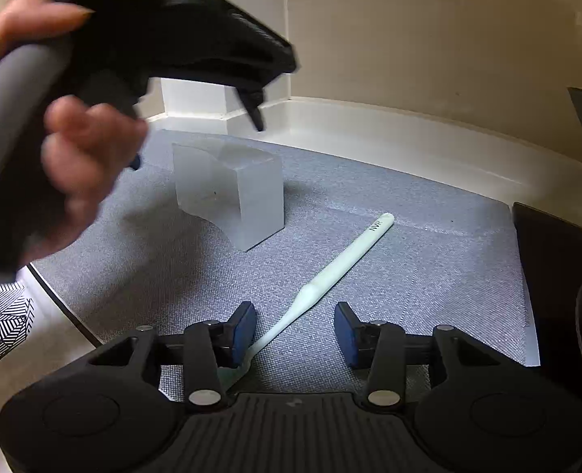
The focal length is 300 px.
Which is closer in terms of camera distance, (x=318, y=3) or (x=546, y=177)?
(x=546, y=177)

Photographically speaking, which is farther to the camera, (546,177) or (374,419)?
(546,177)

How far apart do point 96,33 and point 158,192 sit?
0.220m

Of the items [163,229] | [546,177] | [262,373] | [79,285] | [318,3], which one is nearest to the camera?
[262,373]

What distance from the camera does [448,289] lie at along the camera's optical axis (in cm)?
16.8

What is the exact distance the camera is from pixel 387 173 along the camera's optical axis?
0.297 metres

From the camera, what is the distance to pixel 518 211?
0.244 m

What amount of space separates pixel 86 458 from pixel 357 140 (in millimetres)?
459

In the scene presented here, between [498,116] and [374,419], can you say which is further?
[498,116]

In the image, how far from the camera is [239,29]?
0.134m

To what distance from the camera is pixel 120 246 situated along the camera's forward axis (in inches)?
8.88

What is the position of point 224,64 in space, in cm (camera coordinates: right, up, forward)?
(-4.0, 10.4, 16.0)

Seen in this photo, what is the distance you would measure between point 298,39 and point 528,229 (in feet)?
1.362

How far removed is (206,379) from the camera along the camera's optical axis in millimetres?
64

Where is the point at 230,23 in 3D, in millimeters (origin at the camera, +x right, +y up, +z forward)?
(-32, 111, 128)

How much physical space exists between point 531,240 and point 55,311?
381mm

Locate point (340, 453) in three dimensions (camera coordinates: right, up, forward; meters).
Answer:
(0.008, -0.036, 0.041)

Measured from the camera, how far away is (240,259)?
207mm

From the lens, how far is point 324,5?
0.353m

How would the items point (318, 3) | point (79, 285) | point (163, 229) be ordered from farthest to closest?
1. point (318, 3)
2. point (163, 229)
3. point (79, 285)

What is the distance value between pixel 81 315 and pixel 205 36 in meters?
0.186

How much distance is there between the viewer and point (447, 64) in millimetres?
312

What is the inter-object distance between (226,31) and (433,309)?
191 mm
